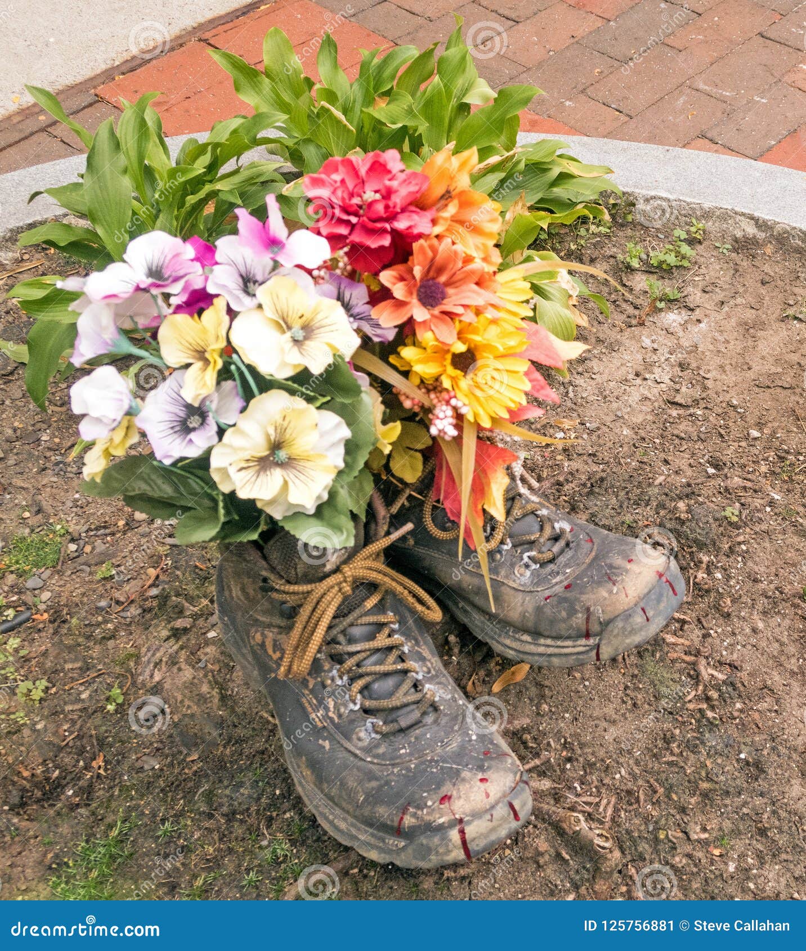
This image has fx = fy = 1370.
Operator: Let me check the distance from the pair of hiking boots @ [395, 674] to the point at [672, 537]. Roughly is fine.
Robot: That's roughly 271 mm.
Operator: nearer the camera? the pair of hiking boots @ [395, 674] or the green leaf @ [108, 189]
Robot: The pair of hiking boots, I think.
Operator: What's the camera depth reading for the point at [672, 537]? Roughly is fine.
Robot: Depth: 1064 mm.
Operator: Is the point at [487, 743] nearer the camera than the point at [685, 372], or is it the reverse?
Robot: The point at [487, 743] is nearer the lens.
Operator: what is distance of the point at [139, 635] to the camera
Roughly is fine.
Robot: About 1034 mm from the camera.
Operator: how far the green leaf @ [108, 189] from the point at [685, 372]
Roughly is fine.
Robot: I'd say 511 mm.
Operator: What is the direct line distance between the point at [487, 743] and the point at [139, 635]? Roughly is fine.
Robot: Around 291 mm.
